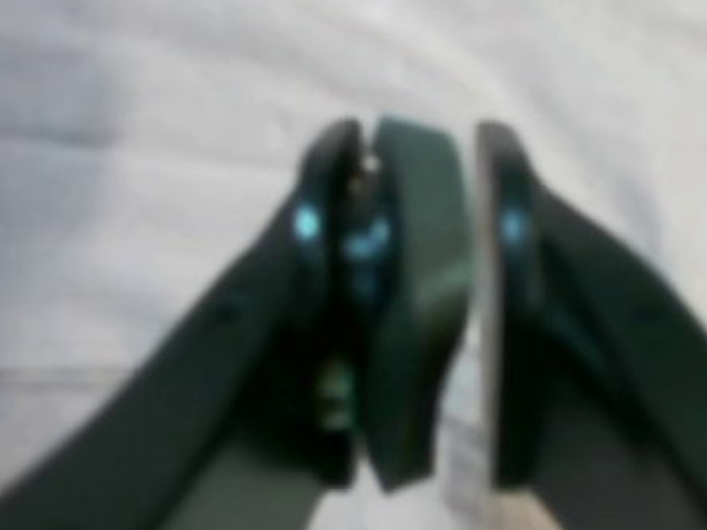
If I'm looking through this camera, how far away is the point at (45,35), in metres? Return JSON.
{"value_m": 0.178}
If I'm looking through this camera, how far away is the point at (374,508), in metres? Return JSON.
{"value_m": 0.190}
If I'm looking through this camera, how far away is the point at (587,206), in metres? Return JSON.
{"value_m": 0.199}
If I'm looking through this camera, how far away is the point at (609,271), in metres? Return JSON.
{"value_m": 0.088}
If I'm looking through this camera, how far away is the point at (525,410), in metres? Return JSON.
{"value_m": 0.095}
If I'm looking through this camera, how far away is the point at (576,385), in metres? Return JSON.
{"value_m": 0.084}
